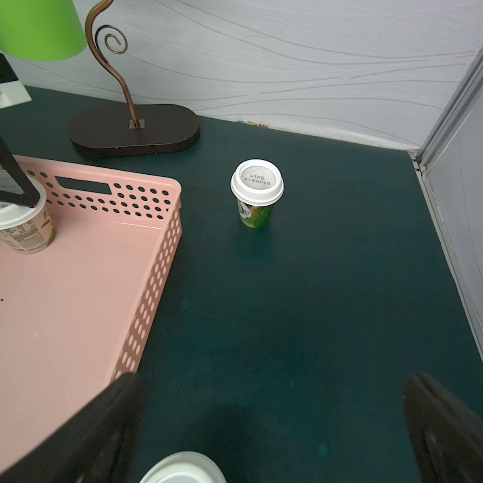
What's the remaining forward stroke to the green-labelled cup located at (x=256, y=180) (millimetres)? 309
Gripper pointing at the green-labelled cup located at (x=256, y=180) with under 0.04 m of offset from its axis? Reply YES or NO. YES
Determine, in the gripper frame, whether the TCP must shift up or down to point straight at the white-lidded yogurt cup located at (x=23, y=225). down
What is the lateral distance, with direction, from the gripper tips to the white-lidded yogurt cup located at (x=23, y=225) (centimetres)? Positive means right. -27.7
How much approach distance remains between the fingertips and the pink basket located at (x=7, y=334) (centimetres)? 15.1
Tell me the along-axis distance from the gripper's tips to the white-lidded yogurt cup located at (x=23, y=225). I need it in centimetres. 21.0
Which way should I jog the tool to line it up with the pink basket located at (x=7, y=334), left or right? left
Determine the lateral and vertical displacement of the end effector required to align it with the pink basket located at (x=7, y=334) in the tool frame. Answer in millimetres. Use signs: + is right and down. [-284, 131]
